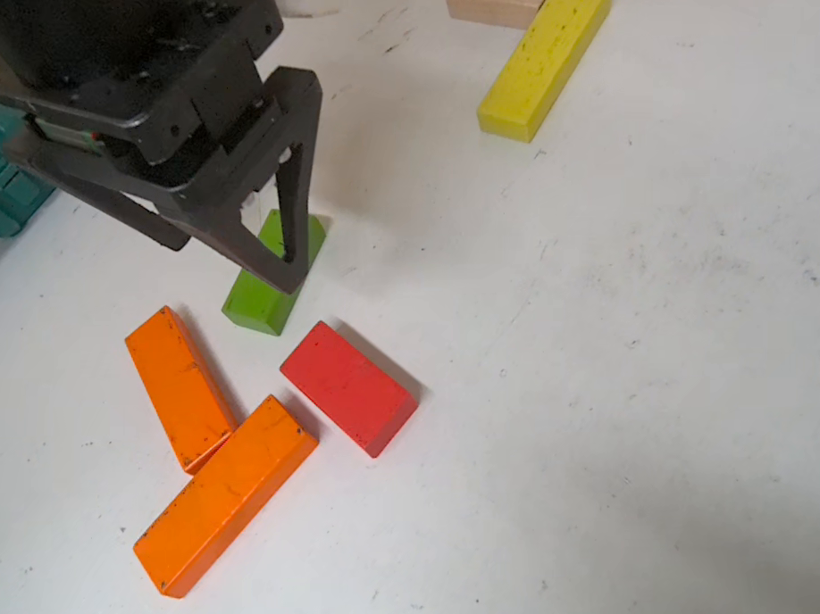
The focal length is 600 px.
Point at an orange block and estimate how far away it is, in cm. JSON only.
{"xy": [269, 446], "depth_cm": 26.4}
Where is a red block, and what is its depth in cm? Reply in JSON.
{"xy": [352, 390], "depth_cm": 26.2}
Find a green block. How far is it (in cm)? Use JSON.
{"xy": [263, 316], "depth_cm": 29.5}
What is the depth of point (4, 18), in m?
0.171
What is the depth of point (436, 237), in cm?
29.8
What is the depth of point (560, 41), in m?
0.304
